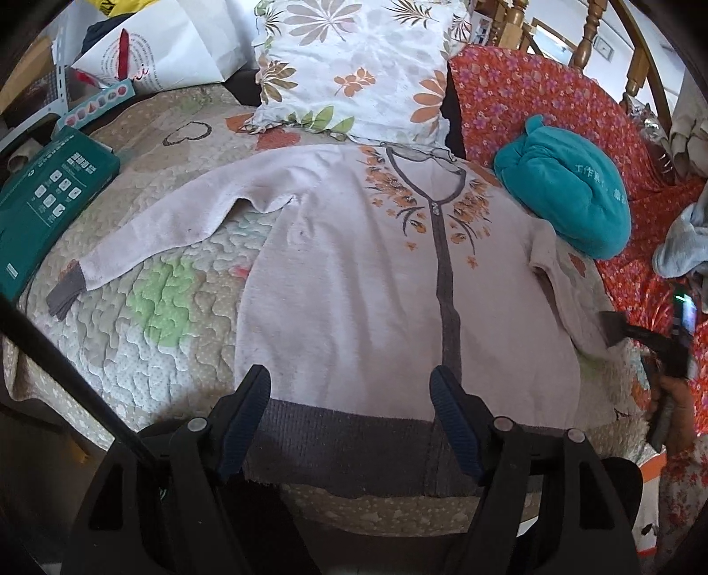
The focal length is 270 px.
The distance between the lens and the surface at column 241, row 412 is 0.08 m.
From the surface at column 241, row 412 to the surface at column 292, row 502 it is 0.15 m.
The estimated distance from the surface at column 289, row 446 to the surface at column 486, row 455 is 0.17 m.
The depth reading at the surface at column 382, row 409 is 0.21 m.
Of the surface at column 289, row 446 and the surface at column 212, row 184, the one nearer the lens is the surface at column 289, row 446.
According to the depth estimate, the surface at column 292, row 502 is 0.17 m from the camera.
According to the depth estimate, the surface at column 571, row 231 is 0.42 m from the camera.
